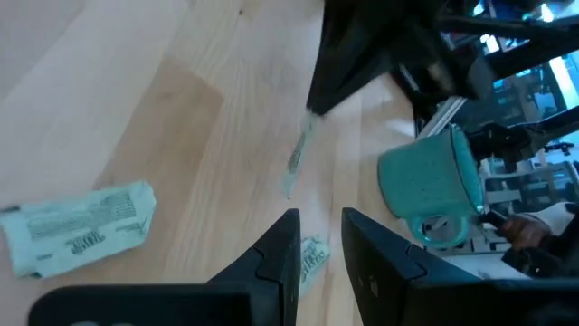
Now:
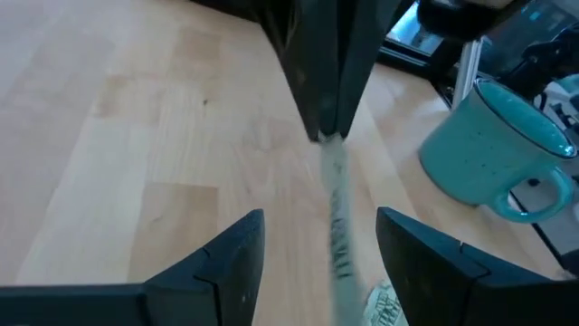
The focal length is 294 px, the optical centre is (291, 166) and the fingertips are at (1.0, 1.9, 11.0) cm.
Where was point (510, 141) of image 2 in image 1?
[450, 182]
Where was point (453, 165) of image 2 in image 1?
[400, 179]
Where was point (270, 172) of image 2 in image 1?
[269, 108]
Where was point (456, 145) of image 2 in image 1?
[411, 165]
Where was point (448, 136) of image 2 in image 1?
[409, 155]
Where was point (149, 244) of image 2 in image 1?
[152, 113]
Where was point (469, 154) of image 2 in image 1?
[417, 177]
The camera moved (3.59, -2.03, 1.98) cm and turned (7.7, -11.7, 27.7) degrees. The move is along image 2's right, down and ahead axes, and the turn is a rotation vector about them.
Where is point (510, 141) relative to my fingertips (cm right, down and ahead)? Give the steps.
In image 1: (450, 182)
Lens distortion: small
Without the rotation = (450, 182) rotated by (-7.7, 11.7, -27.7) degrees = (533, 123)
Parallax in x = 533 - 510 = 23 px
Pixels from centre = 533 - 291 = 242 px
Depth = (focal length · move right - pixels from centre · move ahead) / parallax = (294 · 3.59 - 242 · 1.98) / 23 = (1055.46 - 479.16) / 23 = 576.3 / 23 = 25.1 cm
Right of the camera ≈ 18.9 cm
Down from the camera ≈ -2.1 cm
From the fingertips = (right, down, depth) - fingertips = (18.9, -2.1, 25.1) - (1.0, 1.9, 11.0) = (17.9, -4.0, 14.1) cm
Between the fingers? no
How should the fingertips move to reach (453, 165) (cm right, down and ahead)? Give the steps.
In image 1: (400, 179)
Lens distortion: small
Without the rotation = (400, 179) rotated by (-7.7, 11.7, -27.7) degrees = (476, 147)
Parallax in x = 476 - 453 = 23 px
Pixels from centre = 476 - 291 = 185 px
Depth = (focal length · move right - pixels from centre · move ahead) / parallax = (294 · 3.59 - 185 · 1.98) / 23 = (1055.46 - 366.3) / 23 = 689.16 / 23 = 30.0 cm
Right of the camera ≈ 16.7 cm
Down from the camera ≈ -0.1 cm
From the fingertips = (right, down, depth) - fingertips = (16.7, -0.1, 30.0) - (1.0, 1.9, 11.0) = (15.7, -2.0, 19.0) cm
Between the fingers? no
